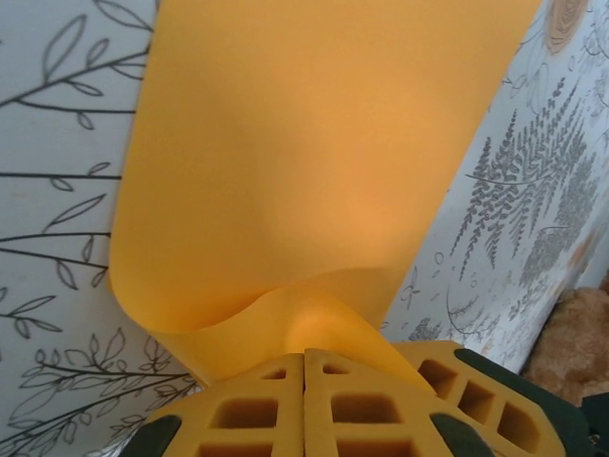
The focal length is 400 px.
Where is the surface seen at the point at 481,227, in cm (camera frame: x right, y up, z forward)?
(7.9, 0.0, 17.8)

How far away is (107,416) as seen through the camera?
0.076m

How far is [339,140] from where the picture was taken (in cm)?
8.8

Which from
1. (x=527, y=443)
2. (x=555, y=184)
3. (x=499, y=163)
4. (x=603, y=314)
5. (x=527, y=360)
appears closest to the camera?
(x=527, y=443)

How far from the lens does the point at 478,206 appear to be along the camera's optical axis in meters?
0.166

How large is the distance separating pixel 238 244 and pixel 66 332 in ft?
0.110

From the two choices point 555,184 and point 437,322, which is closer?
point 437,322

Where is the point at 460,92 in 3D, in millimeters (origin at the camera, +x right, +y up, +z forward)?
(46, 40, 116)

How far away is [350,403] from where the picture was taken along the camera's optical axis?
72 millimetres

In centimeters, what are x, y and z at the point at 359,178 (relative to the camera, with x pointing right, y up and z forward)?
(1.4, 1.2, 9.9)

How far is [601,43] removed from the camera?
19.0 cm

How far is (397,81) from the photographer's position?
94mm

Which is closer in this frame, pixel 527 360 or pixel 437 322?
pixel 437 322

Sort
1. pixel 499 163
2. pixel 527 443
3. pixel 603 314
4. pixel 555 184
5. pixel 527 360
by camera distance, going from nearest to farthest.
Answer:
1. pixel 527 443
2. pixel 499 163
3. pixel 555 184
4. pixel 603 314
5. pixel 527 360

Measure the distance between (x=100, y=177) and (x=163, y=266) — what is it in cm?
2.0

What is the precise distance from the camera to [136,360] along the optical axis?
76 millimetres

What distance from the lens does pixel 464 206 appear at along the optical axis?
15.5 centimetres

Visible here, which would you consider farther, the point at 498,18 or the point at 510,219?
the point at 510,219

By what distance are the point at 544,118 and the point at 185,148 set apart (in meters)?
0.175

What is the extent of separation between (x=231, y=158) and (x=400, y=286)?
0.306ft

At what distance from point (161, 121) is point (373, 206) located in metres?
0.063

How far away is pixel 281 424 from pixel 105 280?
0.037 m

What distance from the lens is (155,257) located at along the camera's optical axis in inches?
2.71
